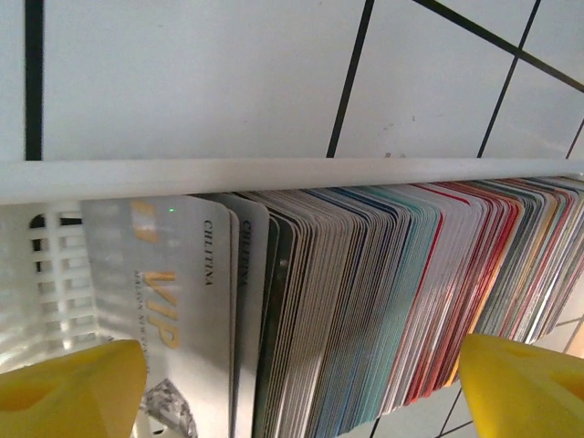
Moving the credit cards at pixel (x=366, y=301) toward the white slotted tray at pixel (x=275, y=171): up or down, as seen in the picture? Answer in JSON. Answer: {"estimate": "up"}
moving the gripper 0.3 inches forward: do the fingertips end up past the white slotted tray at pixel (x=275, y=171)? Answer in JSON. Answer: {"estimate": false}
Which way across the photo must the white slotted tray at pixel (x=275, y=171) be dragged so that it reaches the credit cards at pixel (x=366, y=301)? Answer right or left. Answer in JSON. Answer: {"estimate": "right"}
